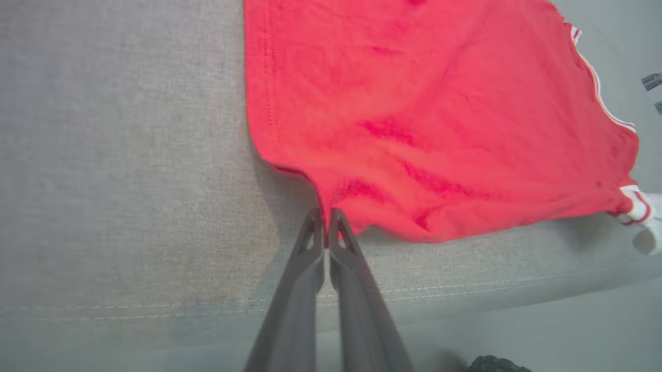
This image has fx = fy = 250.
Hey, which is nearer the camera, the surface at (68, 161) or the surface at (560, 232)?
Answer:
the surface at (68, 161)
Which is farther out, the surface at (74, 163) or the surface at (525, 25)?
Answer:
the surface at (525, 25)
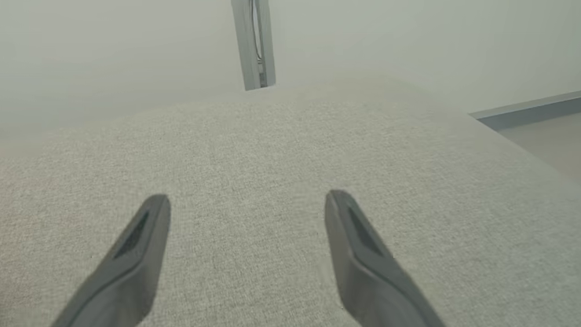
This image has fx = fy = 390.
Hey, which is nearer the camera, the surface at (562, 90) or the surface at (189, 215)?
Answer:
the surface at (189, 215)
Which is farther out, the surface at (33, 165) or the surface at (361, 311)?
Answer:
the surface at (33, 165)
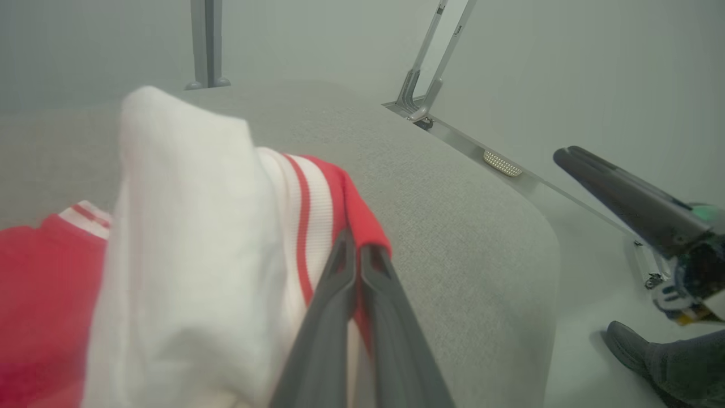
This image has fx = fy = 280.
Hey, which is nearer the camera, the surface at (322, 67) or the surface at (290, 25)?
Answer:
the surface at (290, 25)
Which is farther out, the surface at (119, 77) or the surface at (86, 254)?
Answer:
the surface at (119, 77)
